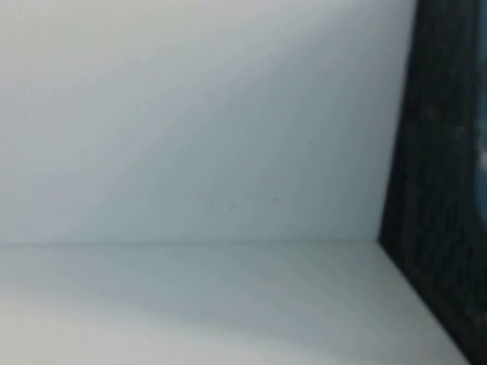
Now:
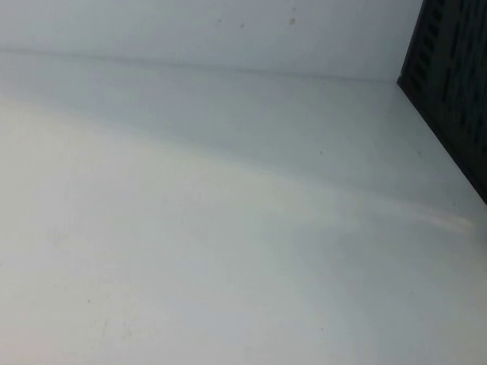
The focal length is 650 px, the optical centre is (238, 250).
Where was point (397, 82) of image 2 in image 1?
[377, 240]
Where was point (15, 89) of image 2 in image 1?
[32, 288]
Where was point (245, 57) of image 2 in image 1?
[236, 232]
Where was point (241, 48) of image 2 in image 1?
[232, 225]
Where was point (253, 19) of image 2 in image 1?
[240, 202]
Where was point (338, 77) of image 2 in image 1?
[322, 240]
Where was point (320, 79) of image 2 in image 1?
[305, 244]
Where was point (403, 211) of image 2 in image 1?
out of view
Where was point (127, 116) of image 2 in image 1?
[133, 305]
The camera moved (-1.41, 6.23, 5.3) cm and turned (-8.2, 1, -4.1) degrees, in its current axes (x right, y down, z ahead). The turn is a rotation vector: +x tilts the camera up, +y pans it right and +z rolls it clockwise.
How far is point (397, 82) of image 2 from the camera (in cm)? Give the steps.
In image 1: (377, 240)
Lens distortion: small
With the camera's turn undone = (377, 240) rotated by (8.2, -1, 4.1) degrees = (370, 156)
Parallax in y = 156 - 82 = 74 px
Pixels from centre = 156 - 250 = -94 px
Depth = (focal length * move down - pixels from centre * move ahead) / parallax = (650 * 6.23 - (-94) * 5.3) / 74 = (4049.5 - (-498.2)) / 74 = 4547.7 / 74 = 61.5 cm
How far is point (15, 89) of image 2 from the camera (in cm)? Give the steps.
In image 1: (32, 288)
Lens distortion: small
With the camera's turn undone = (32, 288) rotated by (8.2, -1, 4.1) degrees = (20, 179)
Parallax in y = 179 - 89 = 90 px
Pixels from centre = 179 - 250 = -71 px
Depth = (focal length * move down - pixels from centre * move ahead) / parallax = (650 * 6.23 - (-71) * 5.3) / 90 = (4049.5 - (-376.3)) / 90 = 4425.8 / 90 = 49.2 cm
